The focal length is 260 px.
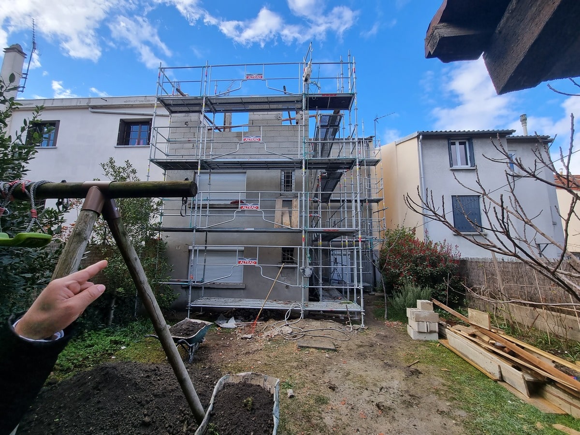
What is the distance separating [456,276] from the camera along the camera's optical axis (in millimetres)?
9492

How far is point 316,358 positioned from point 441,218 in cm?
477

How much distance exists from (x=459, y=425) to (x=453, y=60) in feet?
14.8

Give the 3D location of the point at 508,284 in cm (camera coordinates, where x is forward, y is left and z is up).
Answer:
(705, -586, -181)

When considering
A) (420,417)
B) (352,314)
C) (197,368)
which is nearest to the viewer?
(420,417)

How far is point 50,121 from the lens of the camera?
12750 mm

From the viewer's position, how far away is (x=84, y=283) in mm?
1043

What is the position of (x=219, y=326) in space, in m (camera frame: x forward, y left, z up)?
(7.54, 2.02, -3.13)

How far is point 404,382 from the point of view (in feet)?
15.4

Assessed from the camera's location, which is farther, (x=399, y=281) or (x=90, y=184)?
(x=399, y=281)

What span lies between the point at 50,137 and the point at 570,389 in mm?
19227

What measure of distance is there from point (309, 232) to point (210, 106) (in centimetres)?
589

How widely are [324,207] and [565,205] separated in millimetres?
15741

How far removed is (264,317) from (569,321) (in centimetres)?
717

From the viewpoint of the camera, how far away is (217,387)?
3379 mm

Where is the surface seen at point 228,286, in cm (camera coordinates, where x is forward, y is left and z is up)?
(897, 211, -235)

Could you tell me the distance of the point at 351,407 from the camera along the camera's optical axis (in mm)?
3938

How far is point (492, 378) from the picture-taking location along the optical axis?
4734 mm

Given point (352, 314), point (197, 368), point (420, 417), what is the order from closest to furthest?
1. point (420, 417)
2. point (197, 368)
3. point (352, 314)

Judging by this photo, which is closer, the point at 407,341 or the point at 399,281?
the point at 407,341

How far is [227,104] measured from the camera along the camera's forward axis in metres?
9.73

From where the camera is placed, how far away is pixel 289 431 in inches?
133

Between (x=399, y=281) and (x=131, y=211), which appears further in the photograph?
(x=399, y=281)
